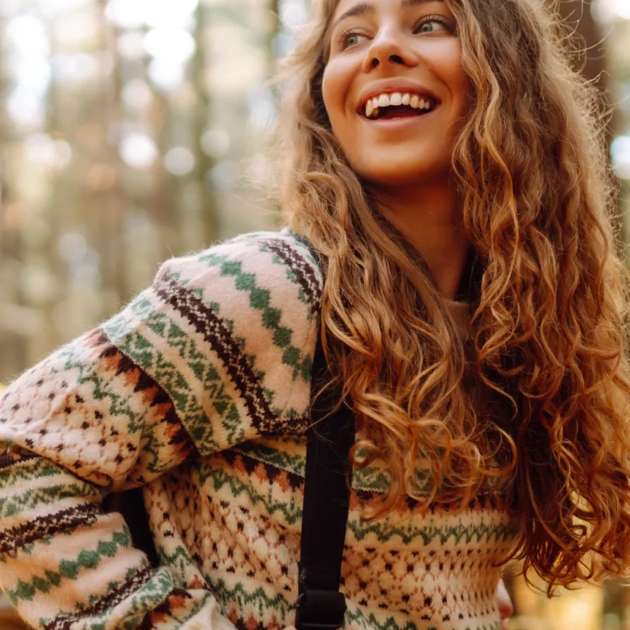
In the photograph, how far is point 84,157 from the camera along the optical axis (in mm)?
18329

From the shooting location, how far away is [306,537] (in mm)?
1547

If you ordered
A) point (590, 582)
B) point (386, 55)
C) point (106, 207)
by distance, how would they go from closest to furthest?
point (386, 55) → point (590, 582) → point (106, 207)

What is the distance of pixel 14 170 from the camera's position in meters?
20.7

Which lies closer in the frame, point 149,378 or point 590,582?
point 149,378

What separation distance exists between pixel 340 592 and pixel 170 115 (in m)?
17.9

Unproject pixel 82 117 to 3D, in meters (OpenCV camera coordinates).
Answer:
(-5.59, -4.76, 19.50)

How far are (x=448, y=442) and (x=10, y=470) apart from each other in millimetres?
851

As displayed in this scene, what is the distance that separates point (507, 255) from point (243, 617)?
1.04 meters

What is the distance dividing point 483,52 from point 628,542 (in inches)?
50.6

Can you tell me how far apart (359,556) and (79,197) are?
761 inches

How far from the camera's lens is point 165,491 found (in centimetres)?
172

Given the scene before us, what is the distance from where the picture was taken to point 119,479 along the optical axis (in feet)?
5.07

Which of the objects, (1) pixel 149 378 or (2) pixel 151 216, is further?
(2) pixel 151 216

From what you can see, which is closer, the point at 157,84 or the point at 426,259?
the point at 426,259

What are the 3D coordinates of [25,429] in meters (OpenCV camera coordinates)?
(-0.54, 0.21, 1.49)

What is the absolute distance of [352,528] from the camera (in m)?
1.61

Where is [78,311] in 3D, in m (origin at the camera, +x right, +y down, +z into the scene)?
(-9.57, -0.13, 32.56)

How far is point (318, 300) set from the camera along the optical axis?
1.66 metres

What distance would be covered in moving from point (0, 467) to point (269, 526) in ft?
1.74

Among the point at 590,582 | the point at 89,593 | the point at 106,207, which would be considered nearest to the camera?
the point at 89,593

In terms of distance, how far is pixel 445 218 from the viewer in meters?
2.07

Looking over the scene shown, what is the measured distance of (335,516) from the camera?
1566mm
